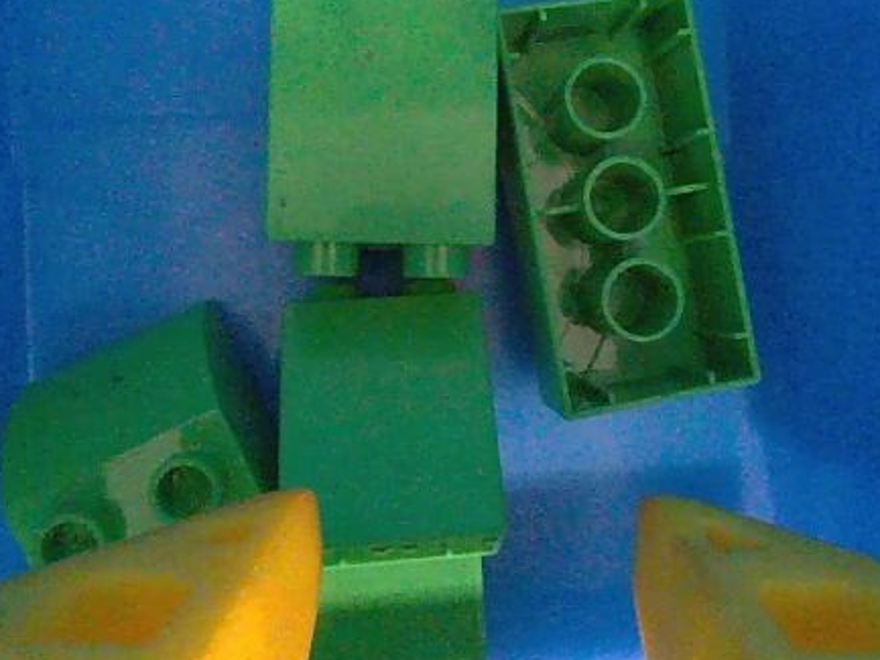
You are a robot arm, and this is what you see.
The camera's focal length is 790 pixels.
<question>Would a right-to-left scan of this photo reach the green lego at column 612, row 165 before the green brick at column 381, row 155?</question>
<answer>yes</answer>
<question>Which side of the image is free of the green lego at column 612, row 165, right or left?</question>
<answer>left</answer>
